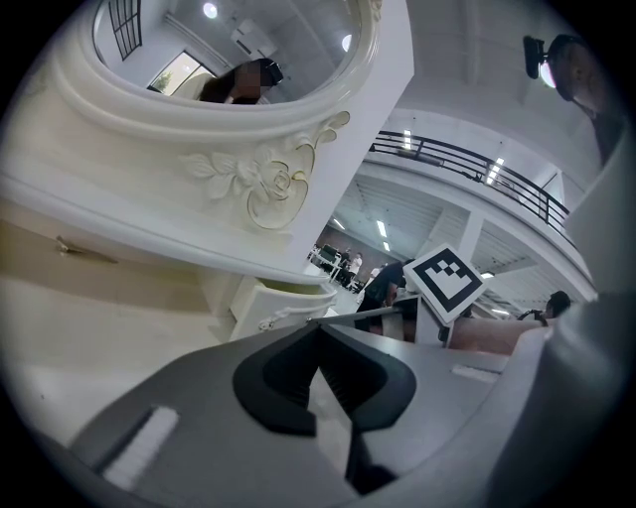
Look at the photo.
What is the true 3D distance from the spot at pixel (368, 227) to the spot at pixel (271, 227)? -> 14.8 ft
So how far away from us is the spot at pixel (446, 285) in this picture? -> 0.3 ft
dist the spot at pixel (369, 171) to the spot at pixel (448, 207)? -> 4.9 ft
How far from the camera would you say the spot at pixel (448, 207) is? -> 6.2 ft
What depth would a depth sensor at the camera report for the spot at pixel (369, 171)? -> 8.0 ft
